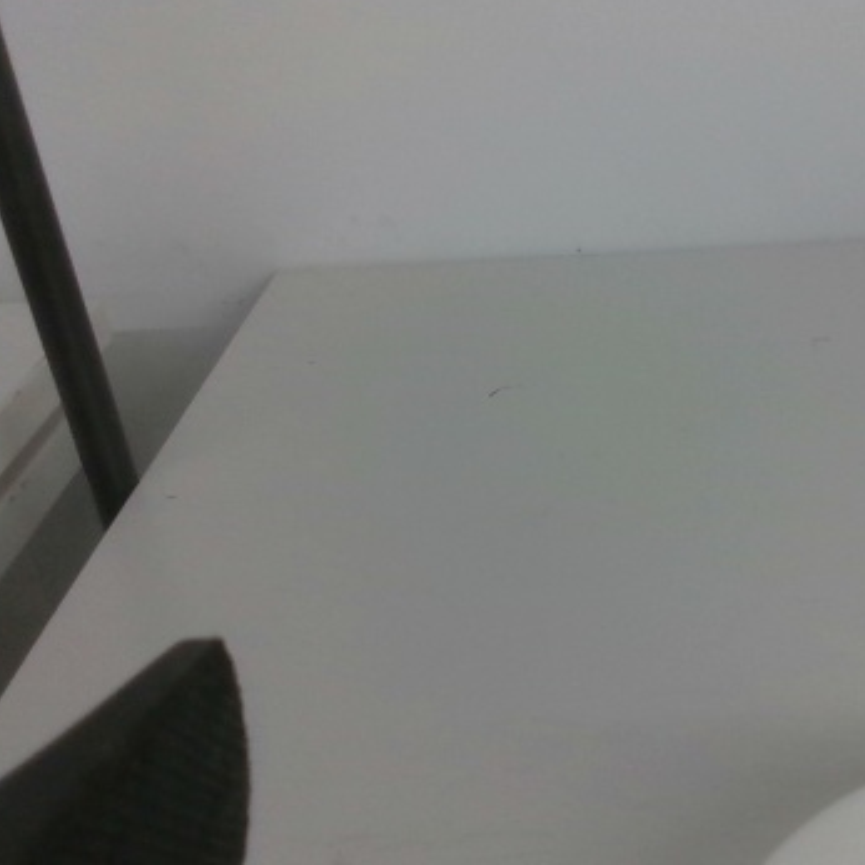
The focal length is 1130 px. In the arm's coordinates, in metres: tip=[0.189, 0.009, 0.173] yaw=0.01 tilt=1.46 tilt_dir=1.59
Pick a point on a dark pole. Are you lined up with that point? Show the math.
Dark pole: pixel (33, 243)
Spot straight below the gripper: below the image
Error right in the image ≈ -0.189 m
Error up in the image ≈ 0.288 m
Image right, in the arm's axes = (cos(yaw), sin(yaw)) = (cos(0.01), sin(0.01)) = (1.000, 0.010)
Image up, in the arm's axes = (-sin(yaw), cos(yaw)) = (-0.010, 1.000)
Move = error right * image right + error up * image up = -0.189 * (1.000, 0.010) + 0.288 * (-0.010, 1.000) = (-0.192, 0.286) m
New position = tip + move = (0.189, 0.009) + (-0.192, 0.286) = (-0.003, 0.295) m
Distance to move = sqrt((-0.192)^2 + 0.286^2) = 0.344 m
Lined up (within 0.02 m)? 0.344 >= 0.02, so no
